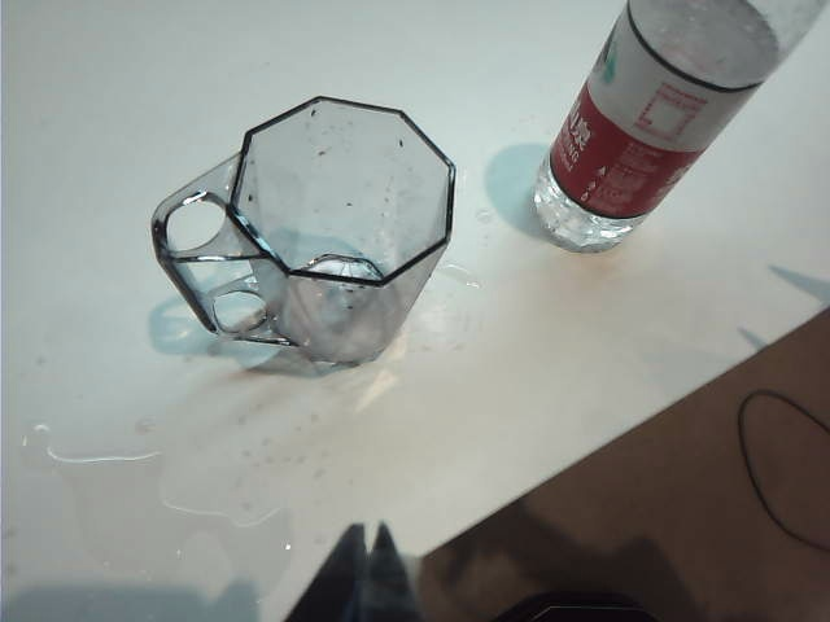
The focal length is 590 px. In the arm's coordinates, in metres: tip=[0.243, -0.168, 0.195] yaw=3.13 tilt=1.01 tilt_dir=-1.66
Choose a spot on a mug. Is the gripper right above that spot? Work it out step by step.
Mug: at (344, 227)
Spot straight below the gripper: (348, 598)
Error right in the picture ≈ -0.017 m
Error up in the picture ≈ 0.168 m
Picture right, in the arm's axes = (cos(yaw), sin(yaw)) = (cos(3.13), sin(3.13)) = (-1.000, 0.012)
Picture up, in the arm's axes = (-sin(yaw), cos(yaw)) = (-0.012, -1.000)
Move = error right × picture right + error up × picture up = -0.017 × (-1.000, 0.012) + 0.168 × (-0.012, -1.000) = (0.015, -0.168) m
New position = tip + move = (0.243, -0.168) + (0.015, -0.168) = (0.258, -0.336) m
Length of the move = √(0.015² + (-0.168)²) = 0.169 m
Lined up (within 0.02 m)? 0.169 ≥ 0.02, so no
